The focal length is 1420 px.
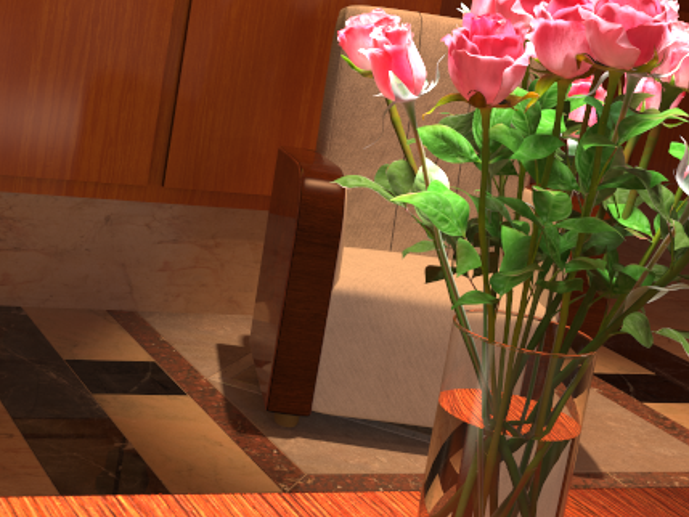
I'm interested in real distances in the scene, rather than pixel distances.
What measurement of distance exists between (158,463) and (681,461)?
137 cm

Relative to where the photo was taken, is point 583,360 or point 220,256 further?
point 220,256

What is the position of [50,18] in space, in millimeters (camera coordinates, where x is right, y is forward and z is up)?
(-769, 3648, 628)

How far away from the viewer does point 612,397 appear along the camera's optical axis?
405 cm

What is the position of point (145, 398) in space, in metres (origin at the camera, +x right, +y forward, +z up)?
(-0.47, 3.33, -0.33)

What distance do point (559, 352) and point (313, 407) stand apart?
2092mm

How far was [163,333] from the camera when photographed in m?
3.87

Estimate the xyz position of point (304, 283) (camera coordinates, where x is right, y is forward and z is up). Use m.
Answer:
(-0.09, 3.21, -0.05)

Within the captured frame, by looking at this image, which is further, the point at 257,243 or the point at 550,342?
the point at 257,243

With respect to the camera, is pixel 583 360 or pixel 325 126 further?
pixel 325 126

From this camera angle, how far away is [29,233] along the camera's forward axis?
3.82 meters

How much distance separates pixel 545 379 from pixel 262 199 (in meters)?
2.99

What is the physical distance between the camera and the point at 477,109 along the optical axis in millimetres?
1084

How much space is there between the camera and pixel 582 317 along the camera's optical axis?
1.23 meters

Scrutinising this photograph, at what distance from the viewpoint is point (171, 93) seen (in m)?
3.88

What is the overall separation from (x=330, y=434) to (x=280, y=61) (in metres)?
1.16

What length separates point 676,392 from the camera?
4.22 m

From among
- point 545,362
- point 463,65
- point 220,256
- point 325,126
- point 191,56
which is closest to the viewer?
point 463,65

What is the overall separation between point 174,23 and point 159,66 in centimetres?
13

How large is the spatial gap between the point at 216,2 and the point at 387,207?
2.53 ft

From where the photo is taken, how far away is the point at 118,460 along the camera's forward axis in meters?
2.94

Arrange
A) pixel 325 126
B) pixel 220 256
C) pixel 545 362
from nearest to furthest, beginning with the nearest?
1. pixel 545 362
2. pixel 325 126
3. pixel 220 256

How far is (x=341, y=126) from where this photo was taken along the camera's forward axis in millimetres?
3591
